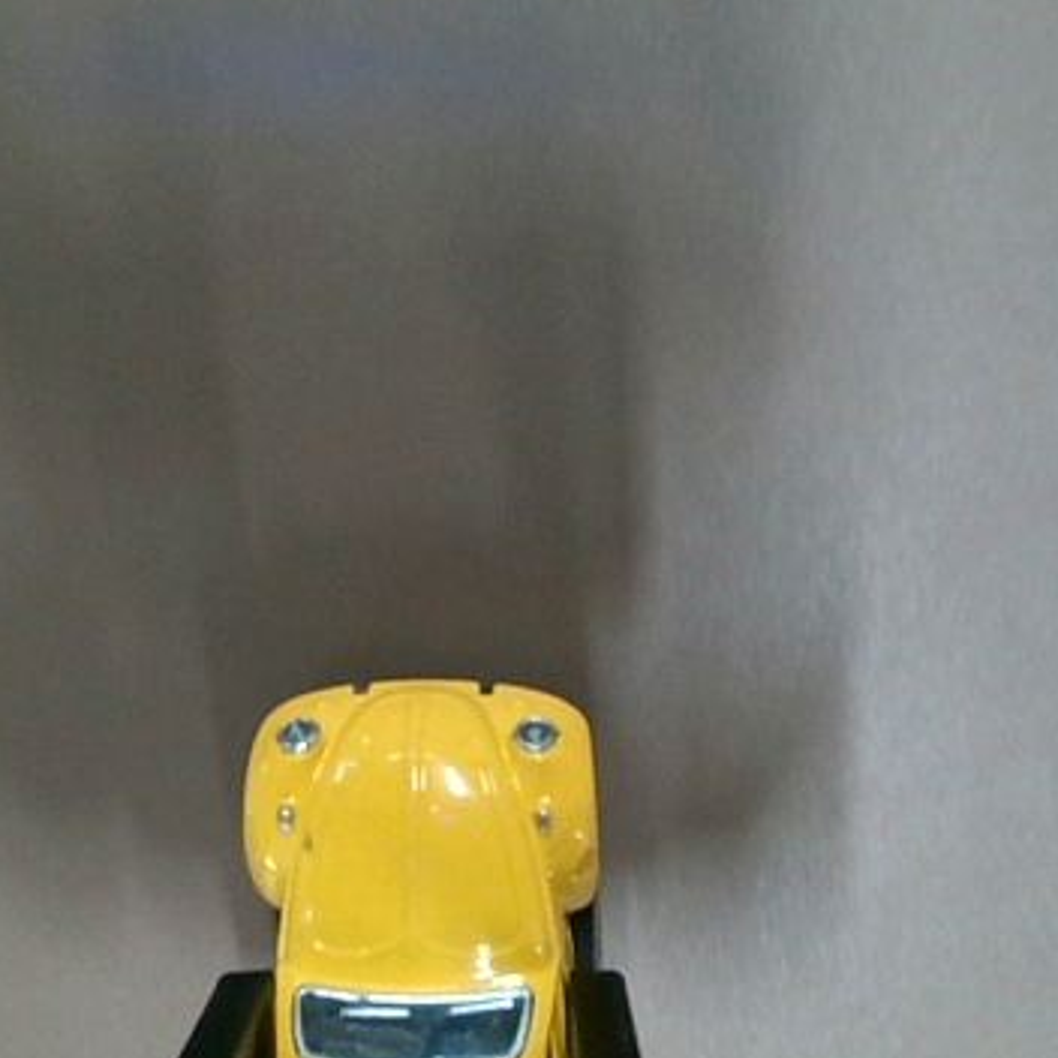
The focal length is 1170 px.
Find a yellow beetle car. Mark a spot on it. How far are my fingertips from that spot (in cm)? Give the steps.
Where the fingertips would meet: pixel (424, 1026), depth ≈ 16.4 cm
Yellow beetle car: pixel (422, 825), depth ≈ 13.2 cm
Forward = object depth − fingertip depth = 13.2 − 16.4 = -3.2 cm
Right of the fingertips ≈ 0.2 cm
Down from the fingertips ≈ -3.5 cm
Total distance = √(forward² + right² + down²) = √((-3.2)² + 0.2² + (-3.5)²) = 4.7 cm
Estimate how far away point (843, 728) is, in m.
0.159
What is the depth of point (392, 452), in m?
0.156
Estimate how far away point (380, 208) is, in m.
0.150
